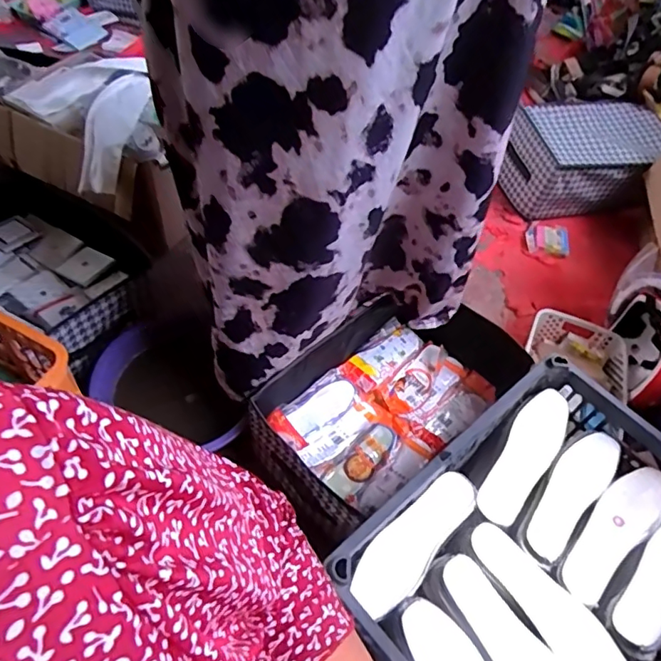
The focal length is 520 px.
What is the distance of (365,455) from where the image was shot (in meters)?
0.901

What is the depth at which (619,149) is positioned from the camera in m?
1.369

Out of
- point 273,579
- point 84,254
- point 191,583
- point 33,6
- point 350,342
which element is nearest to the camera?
point 191,583

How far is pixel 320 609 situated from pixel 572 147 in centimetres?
135.2

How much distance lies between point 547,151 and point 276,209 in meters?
1.026

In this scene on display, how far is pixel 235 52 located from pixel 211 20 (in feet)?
0.096

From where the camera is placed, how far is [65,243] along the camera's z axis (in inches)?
44.83

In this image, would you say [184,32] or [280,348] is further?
[280,348]

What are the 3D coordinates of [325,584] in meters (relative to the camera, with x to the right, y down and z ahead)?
(-0.003, 0.172, 0.354)

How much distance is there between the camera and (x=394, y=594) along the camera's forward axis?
638 mm

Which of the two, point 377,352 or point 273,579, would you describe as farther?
point 377,352

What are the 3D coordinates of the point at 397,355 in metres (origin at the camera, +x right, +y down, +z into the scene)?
(0.133, 0.049, 1.049)

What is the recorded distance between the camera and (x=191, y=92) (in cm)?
48.7

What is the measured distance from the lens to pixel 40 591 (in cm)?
15.3

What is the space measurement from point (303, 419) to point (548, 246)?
33.43 inches

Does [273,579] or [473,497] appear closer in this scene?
[273,579]

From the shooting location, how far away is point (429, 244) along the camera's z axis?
751 mm

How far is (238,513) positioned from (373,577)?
42.6 cm

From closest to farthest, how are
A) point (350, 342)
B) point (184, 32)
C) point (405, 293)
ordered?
point (184, 32) < point (405, 293) < point (350, 342)

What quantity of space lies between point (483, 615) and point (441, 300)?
0.450 meters

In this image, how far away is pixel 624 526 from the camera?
2.356 ft

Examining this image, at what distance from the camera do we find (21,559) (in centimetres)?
14.8

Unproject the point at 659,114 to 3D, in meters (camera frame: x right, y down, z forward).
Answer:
(0.932, -0.612, 1.485)
